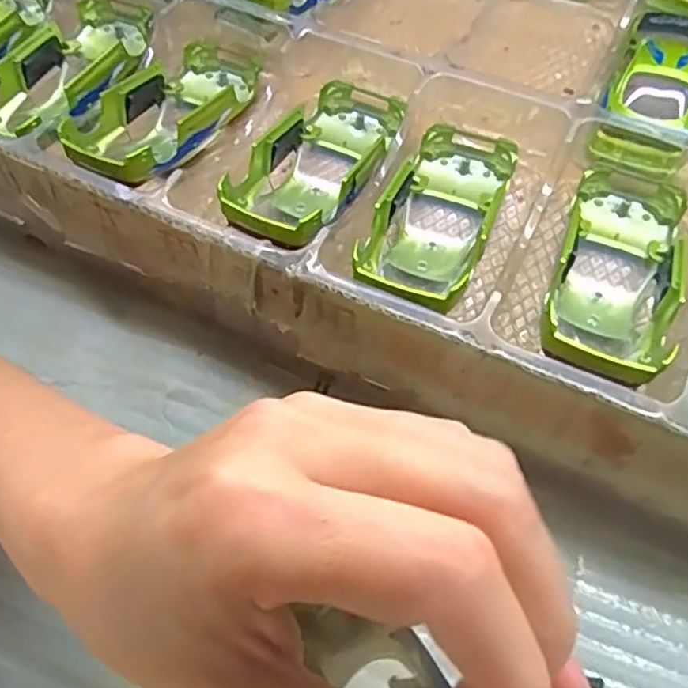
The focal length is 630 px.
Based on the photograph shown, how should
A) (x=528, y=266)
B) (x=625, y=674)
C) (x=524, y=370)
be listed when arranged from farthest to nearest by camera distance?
(x=528, y=266)
(x=625, y=674)
(x=524, y=370)

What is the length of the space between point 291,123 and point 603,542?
0.871 feet

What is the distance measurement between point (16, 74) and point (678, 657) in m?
0.46

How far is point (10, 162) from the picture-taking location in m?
0.31

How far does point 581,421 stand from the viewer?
0.26 metres

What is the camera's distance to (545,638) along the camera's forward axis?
111mm

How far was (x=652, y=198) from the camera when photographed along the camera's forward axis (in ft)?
1.09

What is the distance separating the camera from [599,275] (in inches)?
12.80

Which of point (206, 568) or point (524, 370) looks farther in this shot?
point (524, 370)

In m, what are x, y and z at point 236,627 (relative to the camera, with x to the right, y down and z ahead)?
(-0.020, 0.051, 0.115)

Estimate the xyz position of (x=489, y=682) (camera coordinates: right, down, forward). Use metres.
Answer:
(0.022, 0.051, 0.098)

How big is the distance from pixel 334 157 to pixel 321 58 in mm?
85

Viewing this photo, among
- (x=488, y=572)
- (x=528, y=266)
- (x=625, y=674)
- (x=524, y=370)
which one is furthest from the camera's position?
(x=528, y=266)

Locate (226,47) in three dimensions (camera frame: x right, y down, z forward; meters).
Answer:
(-0.075, -0.188, 0.390)

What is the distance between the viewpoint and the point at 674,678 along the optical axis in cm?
28.6

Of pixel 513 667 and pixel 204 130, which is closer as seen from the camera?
pixel 513 667

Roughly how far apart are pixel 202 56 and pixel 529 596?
0.38 meters

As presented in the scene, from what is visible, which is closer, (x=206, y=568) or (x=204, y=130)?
(x=206, y=568)

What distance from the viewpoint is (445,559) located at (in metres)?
0.10

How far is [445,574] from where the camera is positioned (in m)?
0.10

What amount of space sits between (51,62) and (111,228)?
140 millimetres

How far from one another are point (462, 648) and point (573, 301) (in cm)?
23.8

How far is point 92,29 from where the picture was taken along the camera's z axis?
398 mm
